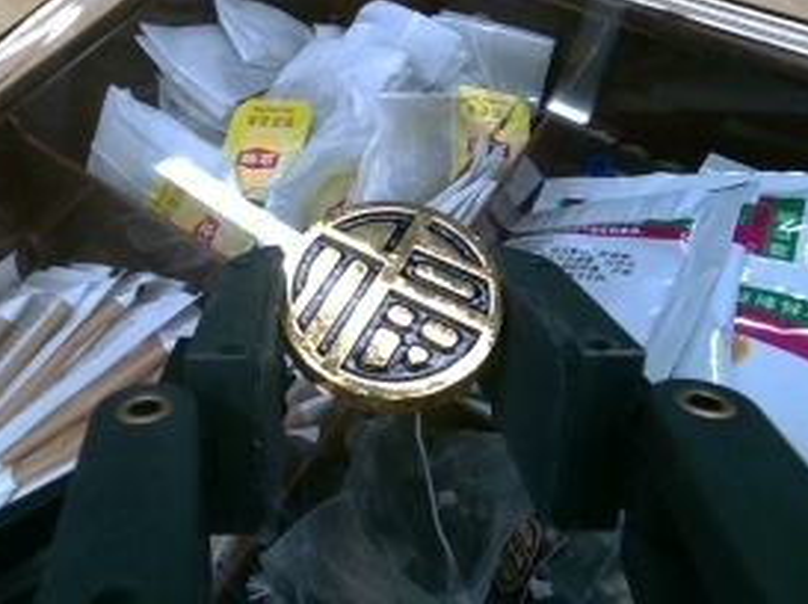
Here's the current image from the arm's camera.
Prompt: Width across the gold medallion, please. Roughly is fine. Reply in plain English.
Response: I'd say 3 cm.

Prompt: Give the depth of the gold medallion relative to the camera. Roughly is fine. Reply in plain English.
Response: 9 cm, roughly.

